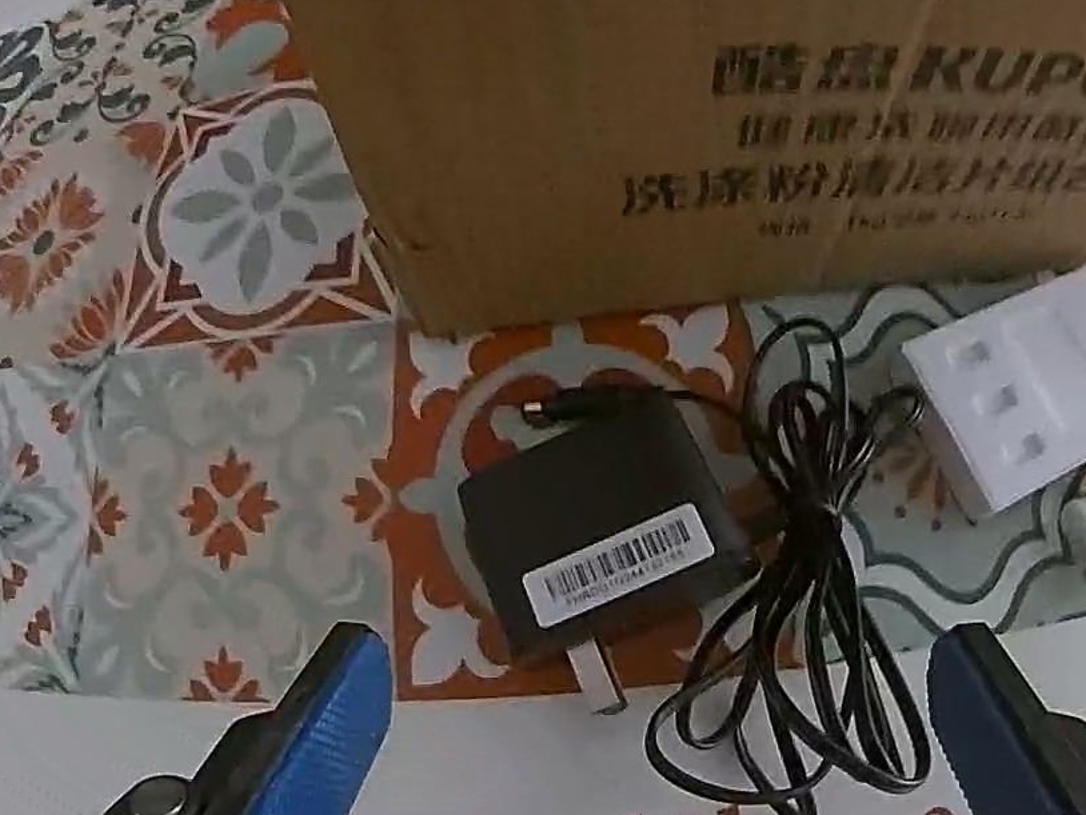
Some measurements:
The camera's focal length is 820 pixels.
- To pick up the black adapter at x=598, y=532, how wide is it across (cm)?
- 5.2 cm.
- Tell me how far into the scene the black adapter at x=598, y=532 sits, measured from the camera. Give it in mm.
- 163 mm.
